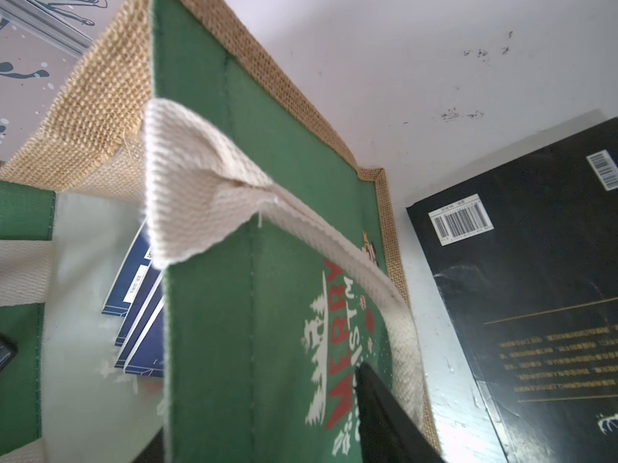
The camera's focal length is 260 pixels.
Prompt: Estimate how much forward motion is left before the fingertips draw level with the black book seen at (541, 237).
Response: about 108 mm

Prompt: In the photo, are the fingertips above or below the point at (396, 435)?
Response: above

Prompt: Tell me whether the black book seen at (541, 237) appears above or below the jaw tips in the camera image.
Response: above

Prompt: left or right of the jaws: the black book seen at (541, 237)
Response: right

